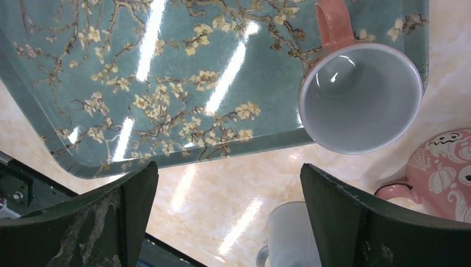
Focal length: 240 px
If the image were flipped horizontally, which would be further left, the small pink cup near (435, 186) or the mug near (360, 94)?
(A) the mug
(B) the small pink cup
=> (B)
If the mug near (360, 94) were shoved sideways into the small pink cup near (435, 186), which side of the mug near (360, 94) would take the hit, left or right, as the camera sees it?
(A) left
(B) right
=> (B)
